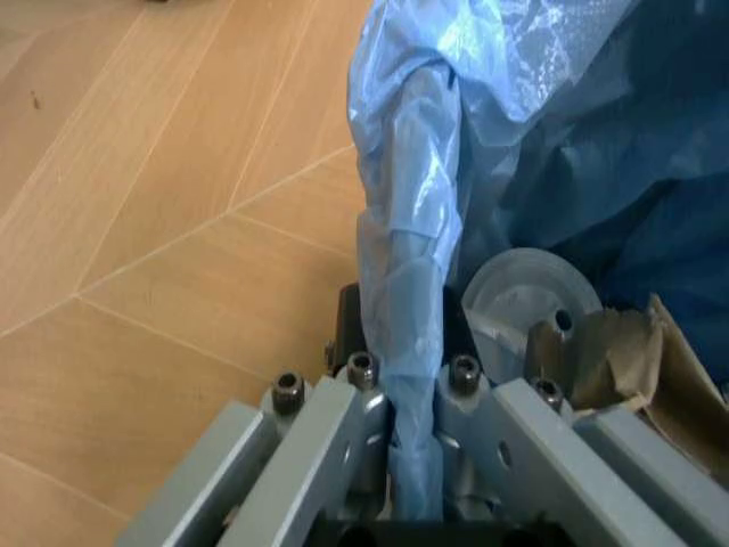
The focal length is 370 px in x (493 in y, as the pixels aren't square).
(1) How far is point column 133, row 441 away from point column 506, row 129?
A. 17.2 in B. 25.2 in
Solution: A.
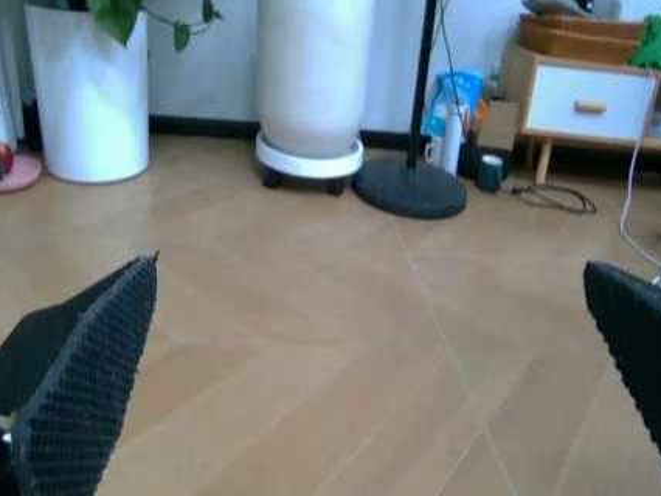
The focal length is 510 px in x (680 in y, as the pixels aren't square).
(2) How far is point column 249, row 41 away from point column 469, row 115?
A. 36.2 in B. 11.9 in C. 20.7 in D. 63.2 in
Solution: A.
